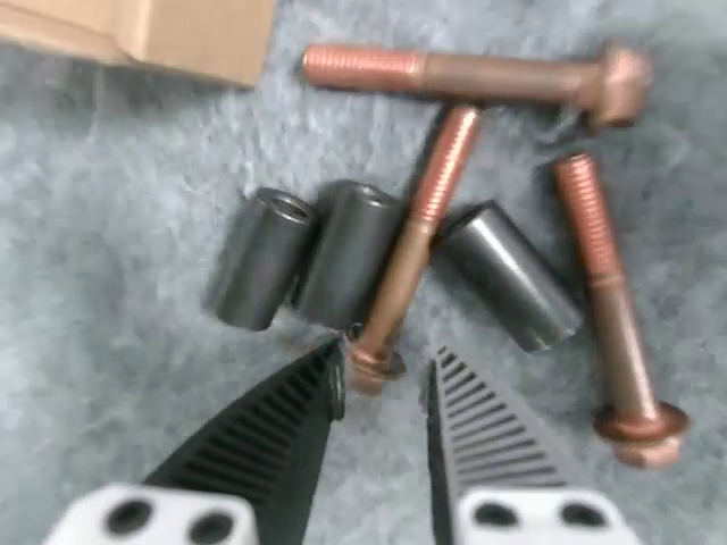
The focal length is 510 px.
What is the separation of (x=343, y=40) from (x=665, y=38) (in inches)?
2.78

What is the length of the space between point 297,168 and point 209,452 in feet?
0.243

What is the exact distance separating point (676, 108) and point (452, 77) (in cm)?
4.9

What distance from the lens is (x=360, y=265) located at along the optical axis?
0.400 ft

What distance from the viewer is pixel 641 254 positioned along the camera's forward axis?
0.121 m

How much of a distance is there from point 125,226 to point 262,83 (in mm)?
57

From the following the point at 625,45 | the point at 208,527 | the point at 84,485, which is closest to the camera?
the point at 208,527

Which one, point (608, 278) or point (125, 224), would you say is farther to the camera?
point (125, 224)

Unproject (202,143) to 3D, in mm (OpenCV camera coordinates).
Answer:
(-43, -34, 137)

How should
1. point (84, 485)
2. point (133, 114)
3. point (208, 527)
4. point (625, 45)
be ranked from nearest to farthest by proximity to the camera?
point (208, 527), point (625, 45), point (133, 114), point (84, 485)

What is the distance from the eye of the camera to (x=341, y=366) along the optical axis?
12.0cm

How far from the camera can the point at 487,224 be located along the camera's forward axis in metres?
0.114

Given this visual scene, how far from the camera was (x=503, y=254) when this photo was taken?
0.377 feet

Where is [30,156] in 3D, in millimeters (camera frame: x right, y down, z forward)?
(-95, -34, 147)

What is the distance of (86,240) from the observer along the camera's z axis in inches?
5.91

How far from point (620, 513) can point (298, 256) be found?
11.1 centimetres

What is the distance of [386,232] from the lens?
0.122m

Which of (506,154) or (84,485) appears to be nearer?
(506,154)

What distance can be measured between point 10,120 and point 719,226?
186 millimetres

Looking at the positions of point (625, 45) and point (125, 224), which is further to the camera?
point (125, 224)

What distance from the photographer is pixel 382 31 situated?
4.77 inches

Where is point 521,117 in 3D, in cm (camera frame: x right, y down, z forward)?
(3.7, -3.6, 11.9)

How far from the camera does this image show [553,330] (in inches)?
4.54
